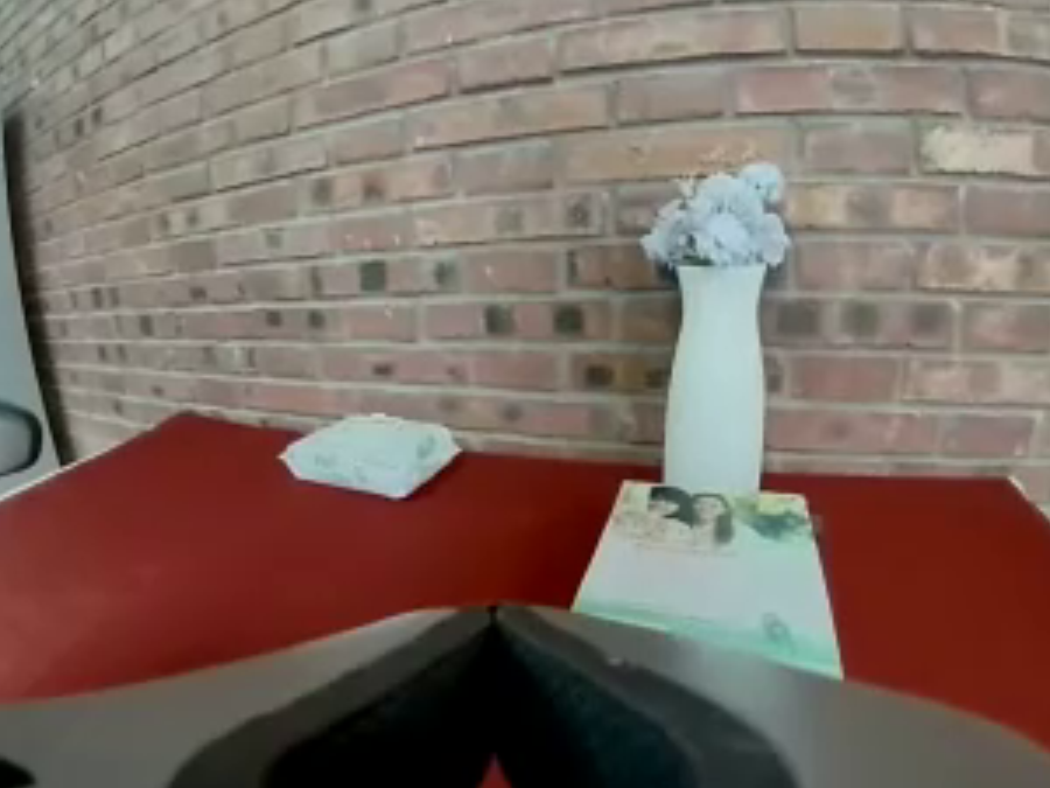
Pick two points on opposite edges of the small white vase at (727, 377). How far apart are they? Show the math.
True span ≈ 8.1 cm
Opposite edges: (671, 377), (762, 378)
Span in the image = sqrt((762 - 671)^2 + (378 - 377)^2) = 91 px
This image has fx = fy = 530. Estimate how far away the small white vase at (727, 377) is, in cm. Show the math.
Depth = focal length * true span / span in the image = 530 * 8.1 / 91 = 47.2 cm
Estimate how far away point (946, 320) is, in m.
0.44
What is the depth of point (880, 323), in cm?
46.7
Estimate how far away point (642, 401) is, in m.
0.58
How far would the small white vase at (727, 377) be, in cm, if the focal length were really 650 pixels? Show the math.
Depth = focal length * true span / span in the image = 650 * 8.1 / 91 = 57.9 cm
